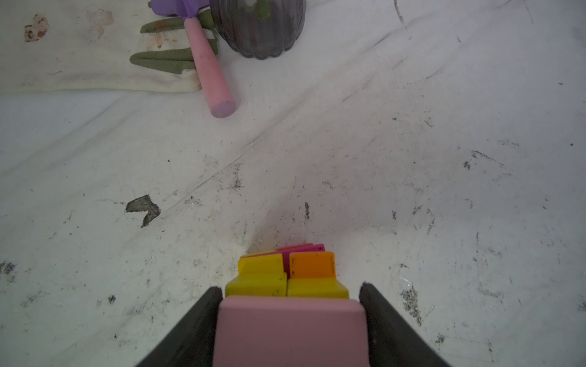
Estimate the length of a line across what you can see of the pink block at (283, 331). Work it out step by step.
Actual size ≈ 6.0 cm
Endpoints: (216, 331), (367, 331)
Size in the image = 367 - 216 = 151 px
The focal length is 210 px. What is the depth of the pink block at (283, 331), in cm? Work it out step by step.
Distance = focal length * actual size / size in the image = 210 * 6.0 / 151 = 8.3 cm
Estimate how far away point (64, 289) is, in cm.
17.6
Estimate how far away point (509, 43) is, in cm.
25.4
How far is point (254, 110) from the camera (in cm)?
22.2
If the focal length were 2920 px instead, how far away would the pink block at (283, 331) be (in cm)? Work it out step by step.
Distance = focal length * actual size / size in the image = 2920 * 6.0 / 151 = 116.0 cm
